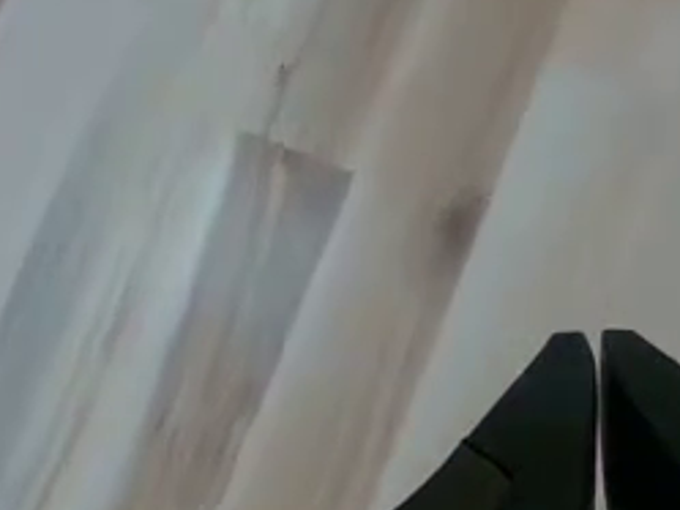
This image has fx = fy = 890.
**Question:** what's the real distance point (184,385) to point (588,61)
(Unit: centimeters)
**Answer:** 16.7 centimetres

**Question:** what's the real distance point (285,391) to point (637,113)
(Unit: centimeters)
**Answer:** 14.5 centimetres

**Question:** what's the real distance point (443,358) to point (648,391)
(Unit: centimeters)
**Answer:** 19.8 centimetres

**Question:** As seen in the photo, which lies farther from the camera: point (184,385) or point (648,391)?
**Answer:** Point (184,385)

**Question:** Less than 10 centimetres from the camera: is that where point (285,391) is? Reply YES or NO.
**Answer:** NO

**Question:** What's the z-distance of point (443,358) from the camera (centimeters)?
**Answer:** 28.1 centimetres

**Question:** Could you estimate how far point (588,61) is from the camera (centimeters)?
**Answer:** 28.2 centimetres

